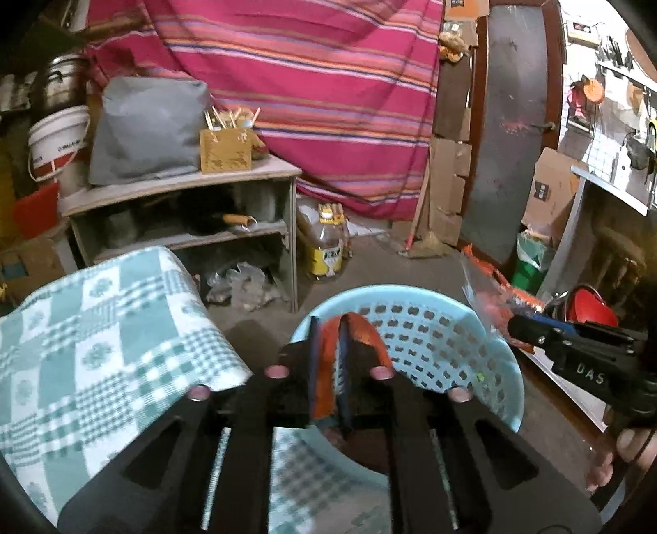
- Seen from the camera, which is farther off, the spot at (x=249, y=243) or the spot at (x=458, y=330)?
- the spot at (x=249, y=243)
- Tell me how far into the scene the spot at (x=235, y=218) sits, measured from the camera. [meters]
- approximately 0.65 m
- What's the depth to the spot at (x=524, y=131)? [meters]
- approximately 0.95 m
- Estimate how far from the lens the spot at (x=499, y=226) is. [meters]
- approximately 1.28 m
- Of the spot at (x=327, y=160) and the spot at (x=436, y=118), which has the smaller depth?
- the spot at (x=327, y=160)
